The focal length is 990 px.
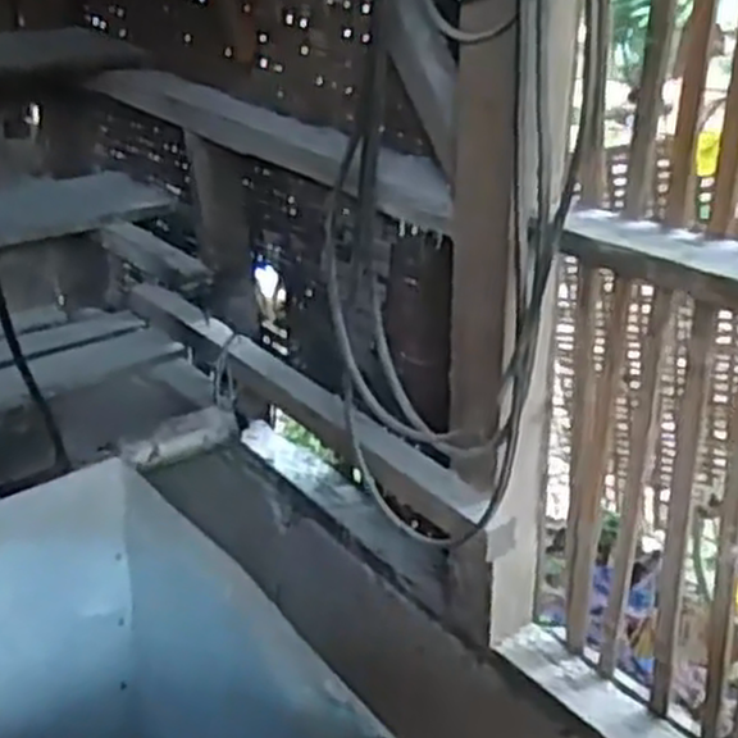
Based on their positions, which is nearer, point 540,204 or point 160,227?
point 540,204

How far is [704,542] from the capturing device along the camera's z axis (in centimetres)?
115.2

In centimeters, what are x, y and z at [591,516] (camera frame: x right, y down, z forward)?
(27.5, 18.4, 127.7)

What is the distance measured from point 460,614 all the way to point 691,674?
12.11 inches

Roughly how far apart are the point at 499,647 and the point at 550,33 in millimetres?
836

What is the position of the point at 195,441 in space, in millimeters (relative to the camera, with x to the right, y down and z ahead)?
(-286, 119, 1619)

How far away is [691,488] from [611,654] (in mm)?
303

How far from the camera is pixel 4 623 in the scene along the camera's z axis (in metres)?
0.58

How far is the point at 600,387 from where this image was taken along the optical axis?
1.17 metres

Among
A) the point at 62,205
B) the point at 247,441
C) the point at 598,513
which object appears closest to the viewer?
the point at 598,513

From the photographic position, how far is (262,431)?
181.9cm

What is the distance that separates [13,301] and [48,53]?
1.898ft

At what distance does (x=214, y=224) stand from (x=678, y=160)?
82.8 cm

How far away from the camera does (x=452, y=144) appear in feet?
3.73

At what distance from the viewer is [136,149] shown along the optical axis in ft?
6.19

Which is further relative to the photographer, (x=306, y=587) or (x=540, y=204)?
(x=306, y=587)

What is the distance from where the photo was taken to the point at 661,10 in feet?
3.16

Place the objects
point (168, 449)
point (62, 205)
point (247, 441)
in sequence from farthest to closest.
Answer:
point (62, 205) > point (247, 441) > point (168, 449)

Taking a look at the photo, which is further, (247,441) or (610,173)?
(247,441)

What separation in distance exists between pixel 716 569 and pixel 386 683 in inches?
24.00

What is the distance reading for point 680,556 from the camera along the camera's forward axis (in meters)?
1.18

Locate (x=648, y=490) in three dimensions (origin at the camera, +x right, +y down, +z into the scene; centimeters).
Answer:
(32.3, 14.0, 119.4)

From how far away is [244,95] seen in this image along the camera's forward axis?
4.915 ft
